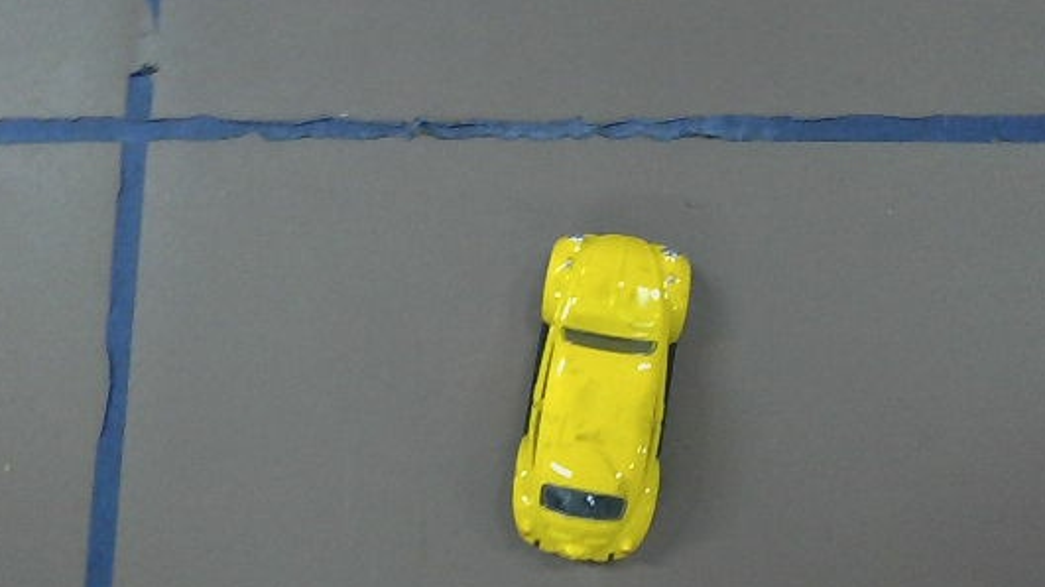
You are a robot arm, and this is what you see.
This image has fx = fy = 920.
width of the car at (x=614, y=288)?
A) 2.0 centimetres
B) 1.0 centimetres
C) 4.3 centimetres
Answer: C
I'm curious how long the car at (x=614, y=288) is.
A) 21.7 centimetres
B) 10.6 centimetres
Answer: B
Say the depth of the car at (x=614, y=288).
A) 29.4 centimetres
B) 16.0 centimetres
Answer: A
